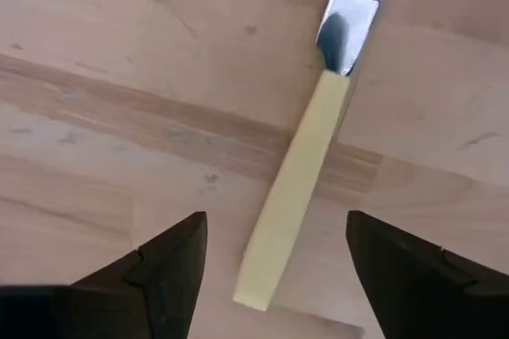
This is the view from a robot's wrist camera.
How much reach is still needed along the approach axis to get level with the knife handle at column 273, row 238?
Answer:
29 millimetres
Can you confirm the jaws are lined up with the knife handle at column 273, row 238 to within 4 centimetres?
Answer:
yes
